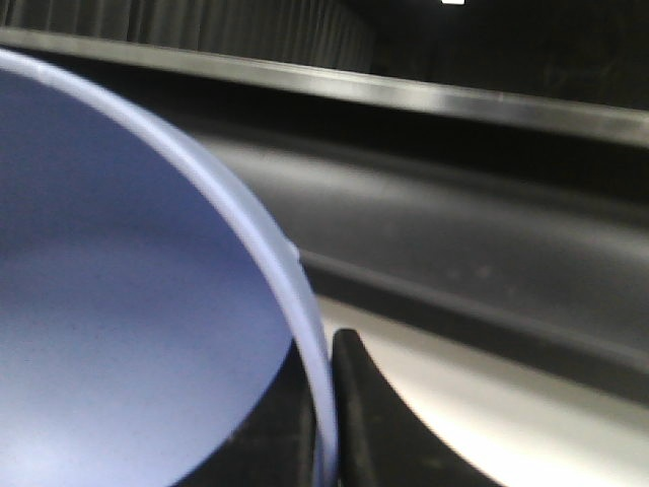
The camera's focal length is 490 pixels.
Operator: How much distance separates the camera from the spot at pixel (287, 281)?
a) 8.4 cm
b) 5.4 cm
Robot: a) 8.4 cm
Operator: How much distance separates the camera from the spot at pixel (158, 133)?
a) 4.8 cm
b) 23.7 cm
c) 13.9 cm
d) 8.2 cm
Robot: d) 8.2 cm
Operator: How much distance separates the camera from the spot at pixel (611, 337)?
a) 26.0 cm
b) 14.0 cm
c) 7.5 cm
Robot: a) 26.0 cm
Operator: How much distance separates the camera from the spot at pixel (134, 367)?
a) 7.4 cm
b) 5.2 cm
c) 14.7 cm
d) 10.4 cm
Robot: c) 14.7 cm
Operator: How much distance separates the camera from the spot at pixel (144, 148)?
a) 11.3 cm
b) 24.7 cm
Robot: a) 11.3 cm
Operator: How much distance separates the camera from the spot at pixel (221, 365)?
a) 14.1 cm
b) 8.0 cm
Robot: a) 14.1 cm
